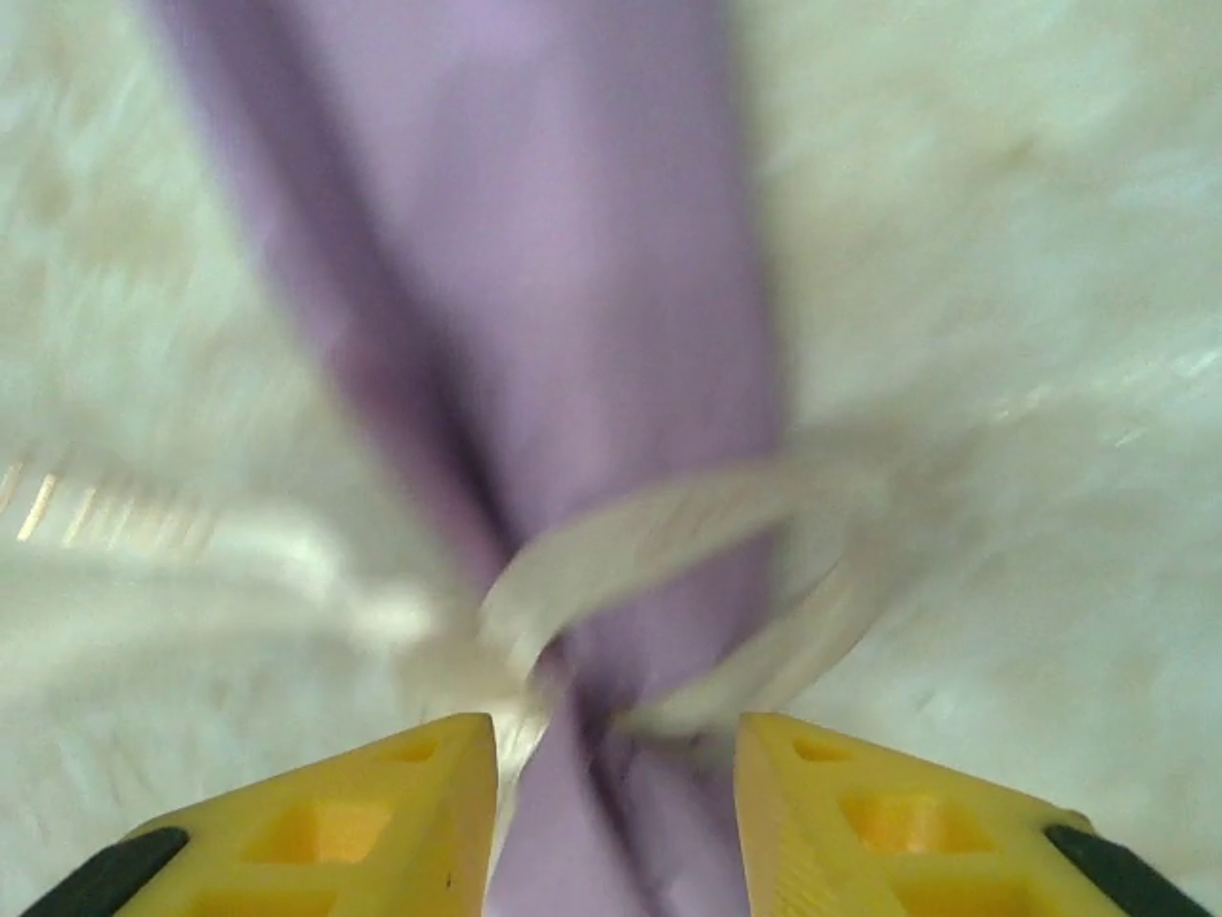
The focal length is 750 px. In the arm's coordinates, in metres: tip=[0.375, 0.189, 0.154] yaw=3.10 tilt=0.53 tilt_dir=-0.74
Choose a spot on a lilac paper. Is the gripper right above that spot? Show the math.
Lilac paper: at (503, 300)
Where the gripper would land: (809, 531)
Gap right in the image ≈ -0.083 m
Gap up in the image ≈ 0.068 m
Image right, in the arm's axes = (cos(yaw), sin(yaw)) = (cos(3.10), sin(3.10)) = (-0.999, 0.042)
Image up, in the arm's axes = (-sin(yaw), cos(yaw)) = (-0.042, -0.999)
Move = gap right * image right + gap up * image up = -0.083 * (-0.999, 0.042) + 0.068 * (-0.042, -0.999) = (0.080, -0.071) m
Goal = tip + move = (0.375, 0.189) + (0.080, -0.071) = (0.455, 0.118) m
Distance to move = sqrt(0.080^2 + (-0.071)^2) = 0.107 m
Lined up (within 0.02 m)? 0.107 >= 0.02, so no
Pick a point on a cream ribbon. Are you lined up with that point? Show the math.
Cream ribbon: at (472, 677)
Where the gripper would land: (809, 531)
Gap right in the image ≈ -0.088 m
Gap up in the image ≈ -0.043 m
Image right, in the arm's axes = (cos(yaw), sin(yaw)) = (cos(3.10), sin(3.10)) = (-0.999, 0.042)
Image up, in the arm's axes = (-sin(yaw), cos(yaw)) = (-0.042, -0.999)
Move = gap right * image right + gap up * image up = -0.088 * (-0.999, 0.042) + (-0.043) * (-0.042, -0.999) = (0.090, 0.039) m
Goal = tip + move = (0.375, 0.189) + (0.090, 0.039) = (0.465, 0.228) m
Distance to move = sqrt(0.090^2 + 0.039^2) = 0.098 m
Lined up (within 0.02 m)? 0.098 >= 0.02, so no
